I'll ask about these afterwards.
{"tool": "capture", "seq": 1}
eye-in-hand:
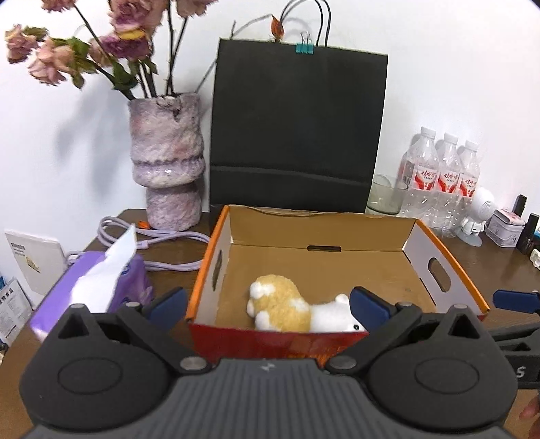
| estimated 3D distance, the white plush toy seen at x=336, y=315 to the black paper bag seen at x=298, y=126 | 26.0 centimetres |
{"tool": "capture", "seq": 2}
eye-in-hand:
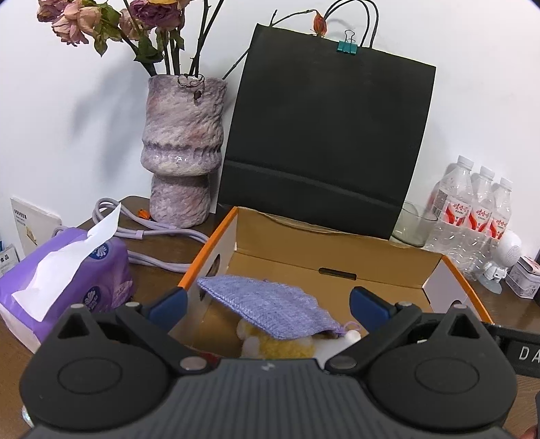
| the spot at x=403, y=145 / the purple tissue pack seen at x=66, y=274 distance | 37.5 centimetres |
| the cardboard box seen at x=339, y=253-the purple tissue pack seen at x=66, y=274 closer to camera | the purple tissue pack |
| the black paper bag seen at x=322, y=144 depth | 31.7 centimetres |
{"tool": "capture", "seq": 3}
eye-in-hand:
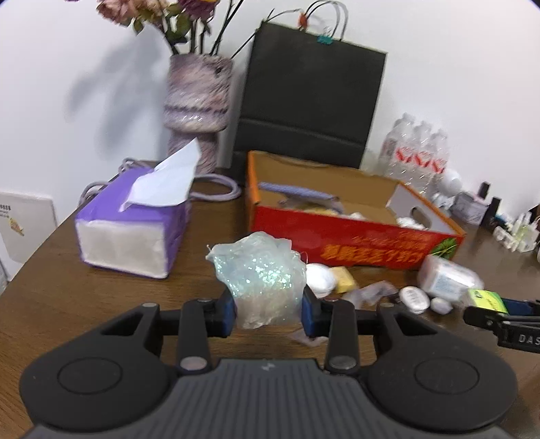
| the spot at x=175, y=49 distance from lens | 36.6 centimetres |
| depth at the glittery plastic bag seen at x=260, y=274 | 13.2 centimetres |
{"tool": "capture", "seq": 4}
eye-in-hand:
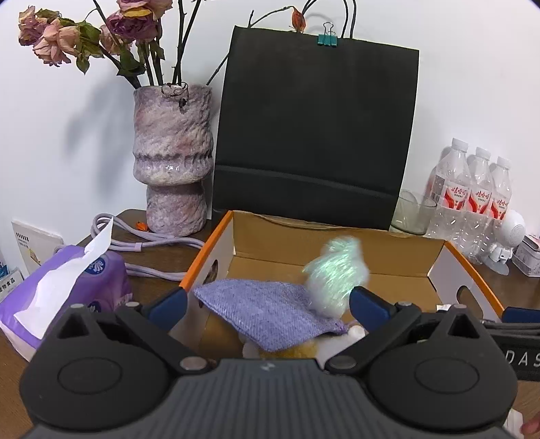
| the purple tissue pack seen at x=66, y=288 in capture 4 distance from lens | 13.6 centimetres |
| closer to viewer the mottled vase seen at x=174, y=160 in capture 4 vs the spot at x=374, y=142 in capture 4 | the spot at x=374, y=142 in capture 4 |
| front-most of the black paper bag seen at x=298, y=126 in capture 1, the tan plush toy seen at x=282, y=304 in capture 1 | the tan plush toy |
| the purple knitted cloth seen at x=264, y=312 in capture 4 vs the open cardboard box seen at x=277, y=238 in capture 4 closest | the purple knitted cloth |
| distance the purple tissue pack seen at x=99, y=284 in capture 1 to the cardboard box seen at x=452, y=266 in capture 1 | 42.3 centimetres |
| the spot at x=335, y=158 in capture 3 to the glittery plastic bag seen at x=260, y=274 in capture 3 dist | 40.2 centimetres |
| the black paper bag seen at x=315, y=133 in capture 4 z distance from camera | 31.0 centimetres |
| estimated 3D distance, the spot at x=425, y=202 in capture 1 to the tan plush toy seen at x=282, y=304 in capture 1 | 39.8 centimetres |
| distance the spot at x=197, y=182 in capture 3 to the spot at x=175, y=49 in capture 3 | 26.0 centimetres |
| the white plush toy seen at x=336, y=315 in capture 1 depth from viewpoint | 23.5 centimetres |
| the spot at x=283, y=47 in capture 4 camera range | 27.9 centimetres |
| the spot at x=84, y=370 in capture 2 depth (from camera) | 4.3 centimetres |
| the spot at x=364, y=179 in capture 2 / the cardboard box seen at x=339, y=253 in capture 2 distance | 10.7 centimetres |
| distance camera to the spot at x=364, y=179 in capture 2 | 31.9 centimetres |
